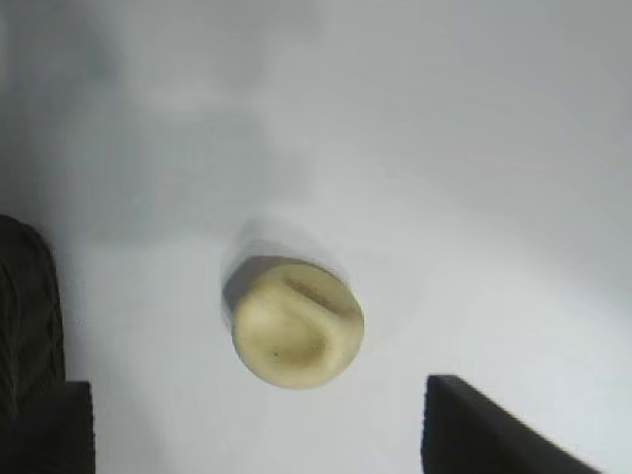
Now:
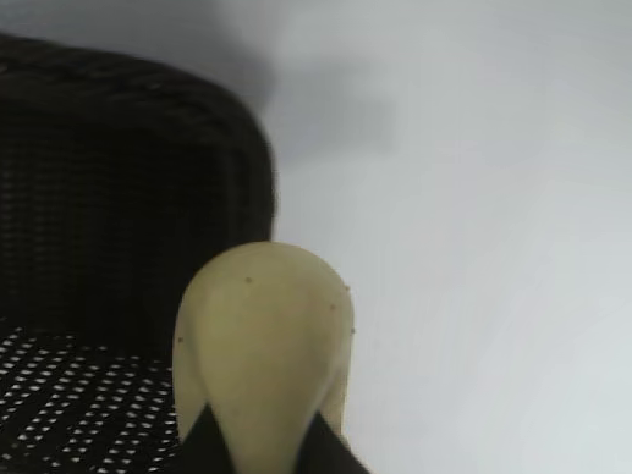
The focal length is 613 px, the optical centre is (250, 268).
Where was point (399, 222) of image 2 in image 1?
[183, 275]
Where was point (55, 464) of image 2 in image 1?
out of view
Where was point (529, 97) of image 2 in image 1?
[261, 152]
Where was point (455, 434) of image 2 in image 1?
[272, 456]
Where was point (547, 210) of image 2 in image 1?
[297, 245]
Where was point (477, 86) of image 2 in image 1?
[218, 149]
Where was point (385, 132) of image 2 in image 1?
[153, 199]
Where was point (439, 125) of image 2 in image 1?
[195, 186]
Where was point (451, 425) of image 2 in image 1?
[267, 449]
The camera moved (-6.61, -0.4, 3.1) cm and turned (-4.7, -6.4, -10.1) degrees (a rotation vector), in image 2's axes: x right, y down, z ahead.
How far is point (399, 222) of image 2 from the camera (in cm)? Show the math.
Match in image 1: (183, 275)
Lens distortion: small
With the camera's turn undone = (183, 275) rotated by (4.7, 6.4, 10.1) degrees = (256, 219)
Shift in x = 256 - 399 = -143 px
Pixels from centre = 256 - 250 = 6 px
Depth = (focal length * move right - pixels from centre * move ahead) / shift = (613 * (-6.61) - 6 * 3.1) / (-143) = (-4051.93 - 18.6) / (-143) = -4070.53 / (-143) = 28.5 cm
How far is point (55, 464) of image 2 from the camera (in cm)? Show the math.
Match in image 1: out of view, so can't triangulate
Estimated depth ≈ 28.0 cm
